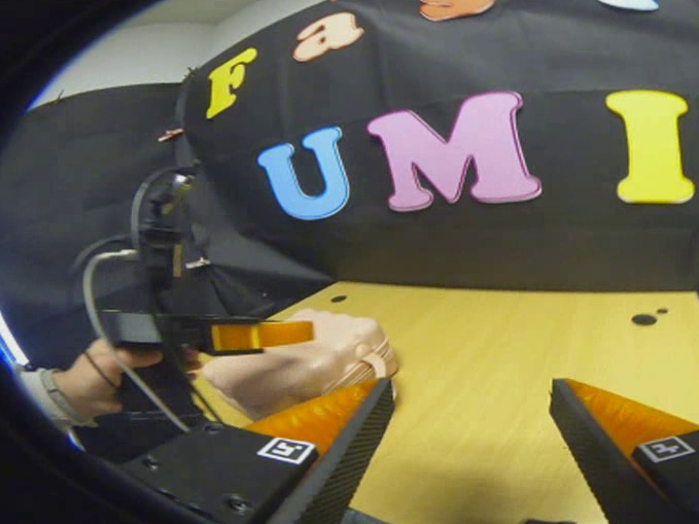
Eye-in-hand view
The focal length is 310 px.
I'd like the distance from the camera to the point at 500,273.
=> About 69.8 centimetres.
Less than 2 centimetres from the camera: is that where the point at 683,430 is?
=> No.
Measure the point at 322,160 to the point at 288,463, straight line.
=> About 88.9 centimetres.
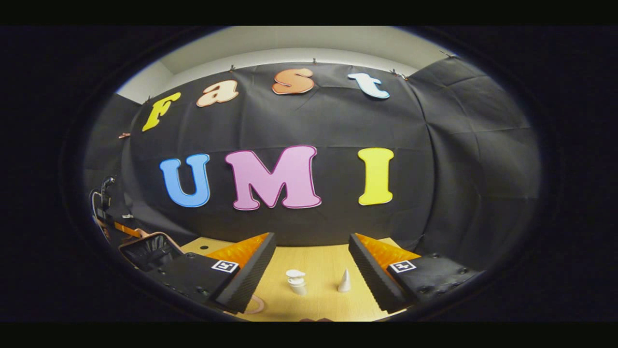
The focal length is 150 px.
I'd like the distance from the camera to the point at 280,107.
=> About 50.5 centimetres.
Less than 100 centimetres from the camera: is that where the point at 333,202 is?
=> Yes.
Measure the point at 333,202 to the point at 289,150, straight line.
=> About 29.0 centimetres.
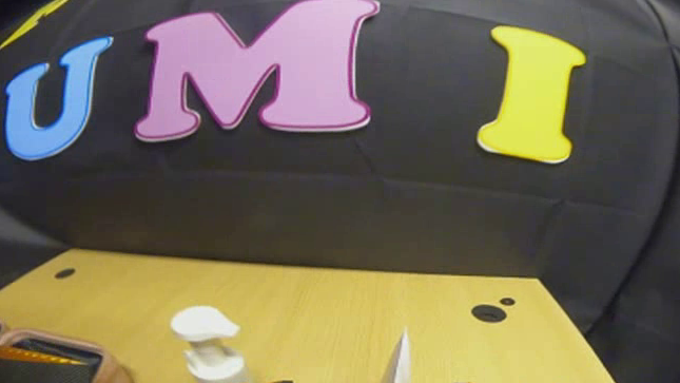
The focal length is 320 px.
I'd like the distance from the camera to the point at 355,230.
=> About 53.5 centimetres.
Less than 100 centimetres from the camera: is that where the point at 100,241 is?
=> Yes.
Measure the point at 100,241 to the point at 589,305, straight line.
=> About 120.2 centimetres.
